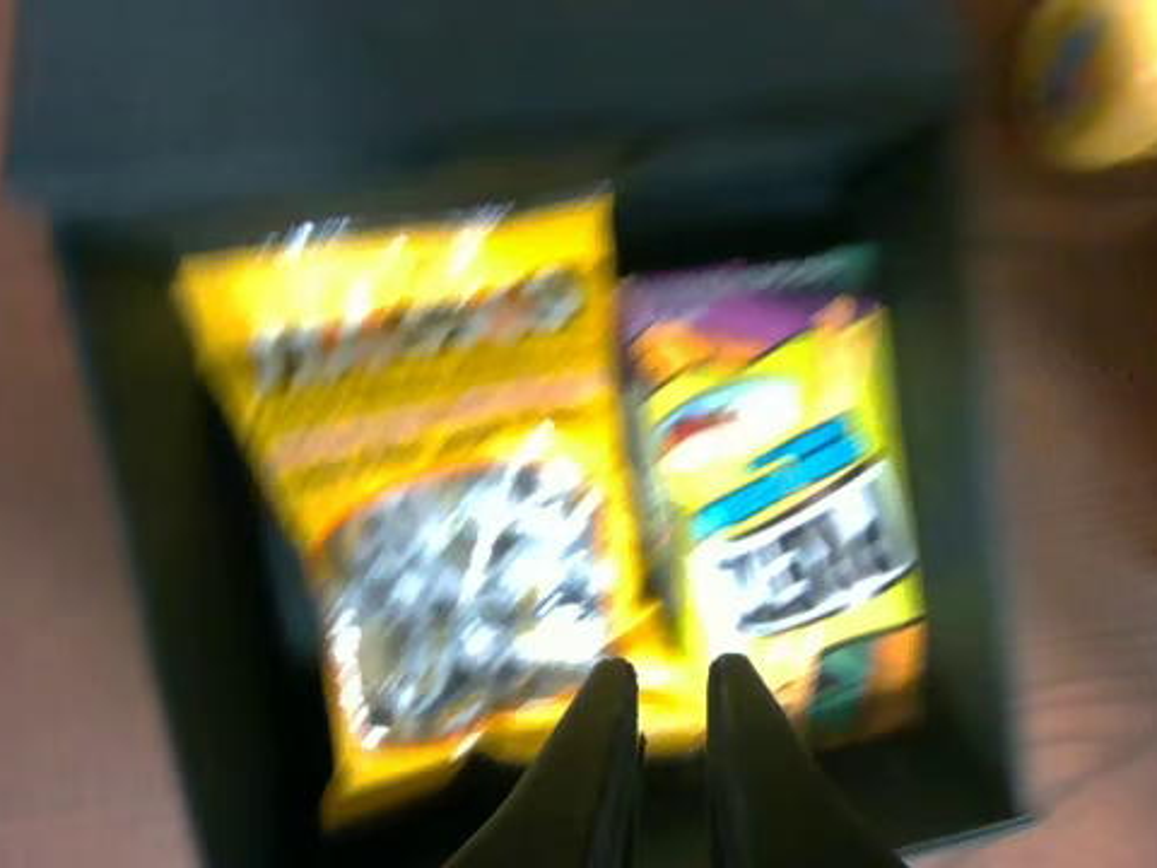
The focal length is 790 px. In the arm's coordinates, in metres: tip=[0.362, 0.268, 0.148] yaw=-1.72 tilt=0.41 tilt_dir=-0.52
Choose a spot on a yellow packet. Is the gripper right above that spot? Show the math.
Yellow packet: pixel (406, 341)
Spot straight below the gripper: (594, 532)
Offset right in the image ≈ -0.051 m
Offset up in the image ≈ 0.052 m
Image right, in the arm's axes = (cos(yaw), sin(yaw)) = (cos(-1.72), sin(-1.72)) = (-0.149, -0.989)
Image up, in the arm's axes = (-sin(yaw), cos(yaw)) = (0.989, -0.149)
Move = offset right * image right + offset up * image up = -0.051 * (-0.149, -0.989) + 0.052 * (0.989, -0.149) = (0.059, 0.043) m
Target = tip + move = (0.362, 0.268) + (0.059, 0.043) = (0.421, 0.311) m
Length of the move = sqrt(0.059^2 + 0.043^2) = 0.073 m
Lined up (within 0.02 m)? 0.073 >= 0.02, so no
